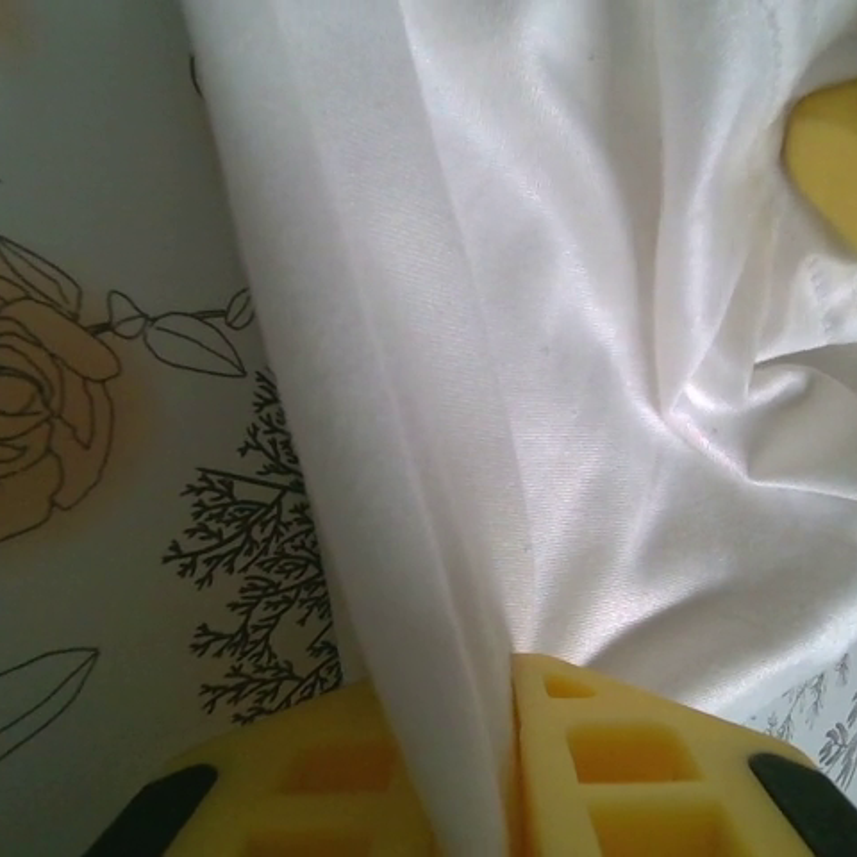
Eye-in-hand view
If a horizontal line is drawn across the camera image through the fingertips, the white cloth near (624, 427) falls above it.
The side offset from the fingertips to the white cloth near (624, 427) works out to 2.6 centimetres right.
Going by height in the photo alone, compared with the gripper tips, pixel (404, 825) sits lower.
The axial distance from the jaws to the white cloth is 4.5 centimetres.
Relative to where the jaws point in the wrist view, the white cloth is 1.7 centimetres up.
